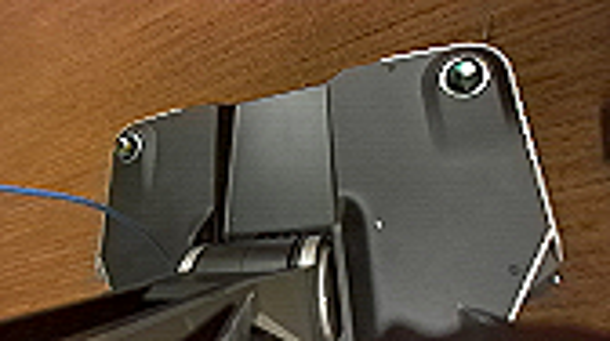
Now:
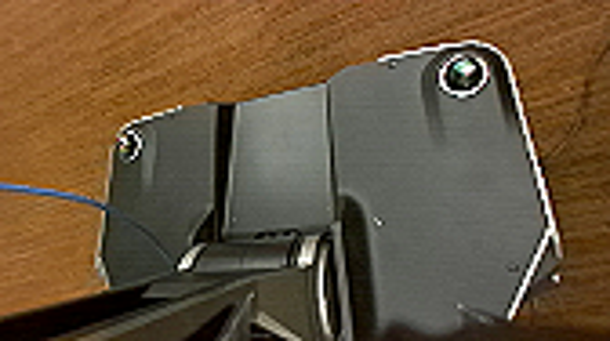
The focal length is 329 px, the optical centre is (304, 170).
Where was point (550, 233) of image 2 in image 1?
[550, 238]
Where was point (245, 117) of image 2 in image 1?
[245, 118]
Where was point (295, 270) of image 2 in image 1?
[295, 272]
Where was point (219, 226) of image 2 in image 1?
[220, 228]
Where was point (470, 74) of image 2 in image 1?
[470, 74]
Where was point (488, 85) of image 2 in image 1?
[488, 85]
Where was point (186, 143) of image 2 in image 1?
[187, 144]
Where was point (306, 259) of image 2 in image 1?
[306, 262]
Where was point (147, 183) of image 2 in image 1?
[147, 184]
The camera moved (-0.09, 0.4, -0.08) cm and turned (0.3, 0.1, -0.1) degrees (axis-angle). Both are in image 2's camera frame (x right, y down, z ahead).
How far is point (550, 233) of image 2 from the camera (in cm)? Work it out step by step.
Match in image 1: (550, 238)
Lens distortion: small
Corrected for the turn = (550, 238) rotated by (-0.3, -0.1, 0.1) degrees = (549, 240)
Shift in y = 240 − 233 = 7 px, too small to triangulate
Depth ≈ 35.4 cm
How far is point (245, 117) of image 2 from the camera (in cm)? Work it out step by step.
Match in image 1: (245, 118)
Lens distortion: small
Corrected for the turn = (245, 118) rotated by (-0.3, -0.1, 0.1) degrees = (245, 120)
Shift in y = 120 − 117 = 3 px, too small to triangulate
Depth ≈ 56.9 cm
